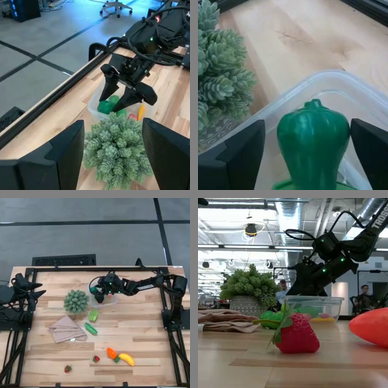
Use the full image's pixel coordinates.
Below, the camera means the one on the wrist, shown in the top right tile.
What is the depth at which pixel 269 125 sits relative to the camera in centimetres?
13.0

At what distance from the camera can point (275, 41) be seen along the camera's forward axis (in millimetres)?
291

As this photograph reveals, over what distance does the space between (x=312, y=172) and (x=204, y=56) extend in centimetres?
9.5

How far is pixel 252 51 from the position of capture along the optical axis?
28.9cm

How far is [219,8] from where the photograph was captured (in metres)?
0.40

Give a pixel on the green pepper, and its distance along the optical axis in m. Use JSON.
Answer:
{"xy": [313, 135], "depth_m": 0.092}

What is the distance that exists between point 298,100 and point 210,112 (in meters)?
0.07

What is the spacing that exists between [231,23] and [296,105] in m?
0.31

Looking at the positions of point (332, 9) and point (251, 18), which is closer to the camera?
point (332, 9)

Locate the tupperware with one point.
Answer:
(376, 114)

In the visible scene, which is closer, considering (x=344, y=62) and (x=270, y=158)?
(x=270, y=158)

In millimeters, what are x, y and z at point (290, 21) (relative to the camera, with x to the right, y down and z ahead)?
(-5, -136, 317)

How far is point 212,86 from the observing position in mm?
114

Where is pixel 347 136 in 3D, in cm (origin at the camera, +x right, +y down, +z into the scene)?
(3.2, 2.4, 10.1)

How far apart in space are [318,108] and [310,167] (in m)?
0.03

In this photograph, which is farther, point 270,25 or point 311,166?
point 270,25

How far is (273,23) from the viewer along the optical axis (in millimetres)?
324

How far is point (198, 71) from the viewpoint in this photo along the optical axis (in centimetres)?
10.4

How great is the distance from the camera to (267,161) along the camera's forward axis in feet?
0.57
